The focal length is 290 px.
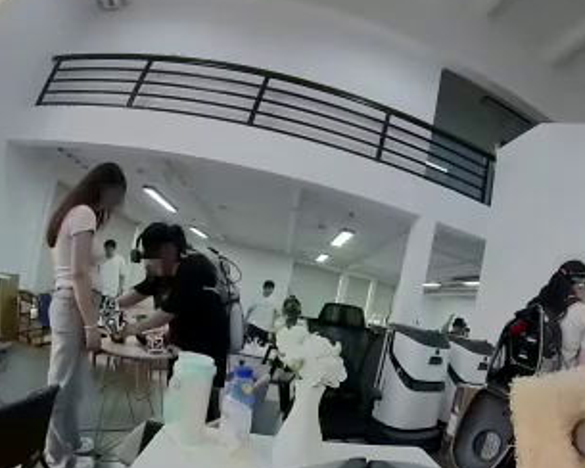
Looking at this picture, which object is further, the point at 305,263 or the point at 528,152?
the point at 305,263

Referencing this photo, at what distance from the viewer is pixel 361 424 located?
1.565 metres

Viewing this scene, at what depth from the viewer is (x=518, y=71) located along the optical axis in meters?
3.552

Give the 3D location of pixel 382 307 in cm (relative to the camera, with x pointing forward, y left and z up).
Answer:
(529.0, -172.9, -139.5)

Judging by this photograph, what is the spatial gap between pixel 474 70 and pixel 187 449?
5208mm

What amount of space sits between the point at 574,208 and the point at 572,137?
0.889m

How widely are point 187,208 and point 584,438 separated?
5847 mm

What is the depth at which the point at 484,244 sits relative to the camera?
344.5 centimetres

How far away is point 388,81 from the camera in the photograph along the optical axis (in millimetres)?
3822

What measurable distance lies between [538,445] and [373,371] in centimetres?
210.4

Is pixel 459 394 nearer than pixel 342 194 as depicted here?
Yes

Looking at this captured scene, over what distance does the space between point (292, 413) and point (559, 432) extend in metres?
0.483

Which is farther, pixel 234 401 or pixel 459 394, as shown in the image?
pixel 459 394

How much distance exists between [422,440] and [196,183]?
4336 mm

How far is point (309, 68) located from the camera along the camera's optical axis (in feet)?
12.281

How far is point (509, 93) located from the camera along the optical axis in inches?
144.49

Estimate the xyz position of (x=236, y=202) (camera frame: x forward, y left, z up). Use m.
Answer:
(4.724, 0.862, 0.500)

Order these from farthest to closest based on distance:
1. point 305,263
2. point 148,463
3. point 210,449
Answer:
point 305,263 → point 210,449 → point 148,463

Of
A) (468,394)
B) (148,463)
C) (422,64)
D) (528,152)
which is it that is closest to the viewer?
(148,463)

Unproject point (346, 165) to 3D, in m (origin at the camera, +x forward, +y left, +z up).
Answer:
(3.458, -0.605, 0.814)

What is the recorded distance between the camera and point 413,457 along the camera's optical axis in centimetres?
55.2

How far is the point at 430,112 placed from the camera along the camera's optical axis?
3.804m

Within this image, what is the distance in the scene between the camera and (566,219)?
2.005 m
